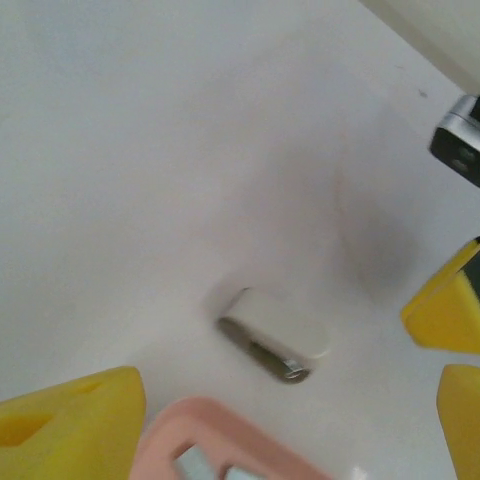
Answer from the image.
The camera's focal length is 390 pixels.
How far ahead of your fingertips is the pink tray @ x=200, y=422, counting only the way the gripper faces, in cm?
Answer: Measured along the approach axis, the fingertips are short of the pink tray @ x=200, y=422 by 8.2cm.
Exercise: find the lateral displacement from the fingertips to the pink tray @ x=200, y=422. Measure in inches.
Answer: The left-right offset of the pink tray @ x=200, y=422 with respect to the end effector is 1.9in to the left.
